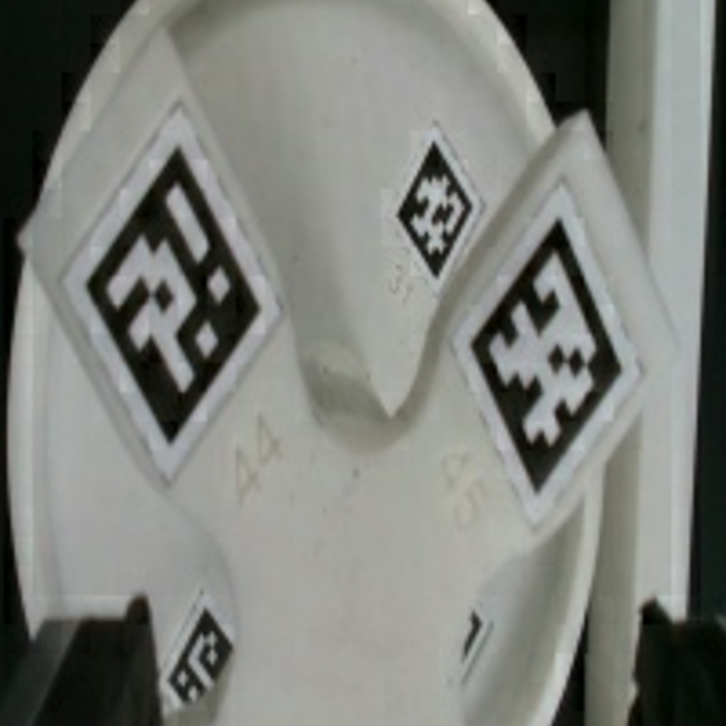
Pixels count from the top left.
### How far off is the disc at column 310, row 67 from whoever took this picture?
198 millimetres.

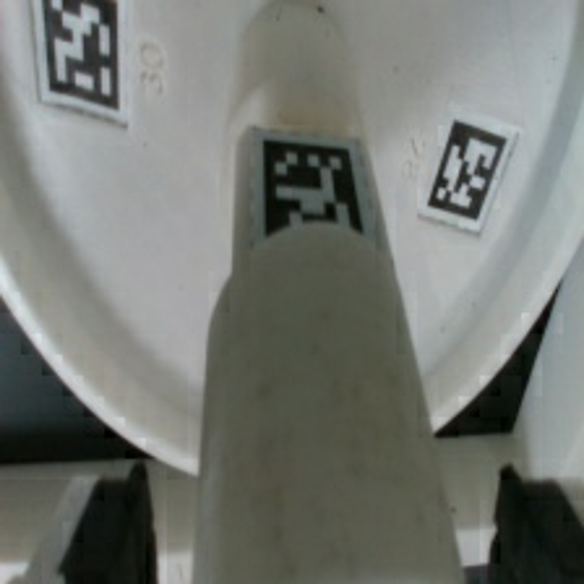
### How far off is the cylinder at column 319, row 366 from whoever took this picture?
64 millimetres.

